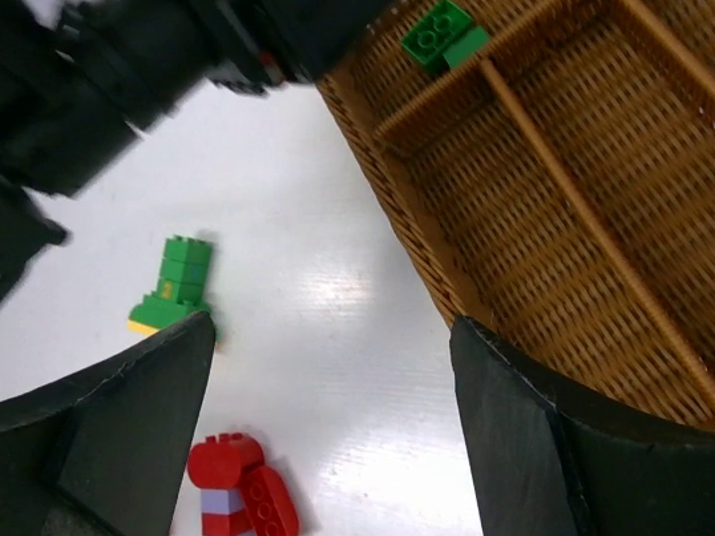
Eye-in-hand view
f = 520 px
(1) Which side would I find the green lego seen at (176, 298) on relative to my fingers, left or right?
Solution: Left.
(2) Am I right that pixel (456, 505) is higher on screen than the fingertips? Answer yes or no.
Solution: No.
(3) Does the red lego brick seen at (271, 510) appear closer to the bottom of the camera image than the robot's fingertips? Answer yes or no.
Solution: Yes.
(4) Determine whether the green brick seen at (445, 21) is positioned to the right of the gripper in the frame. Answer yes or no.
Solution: Yes.
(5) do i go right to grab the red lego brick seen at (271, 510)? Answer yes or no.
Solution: No.
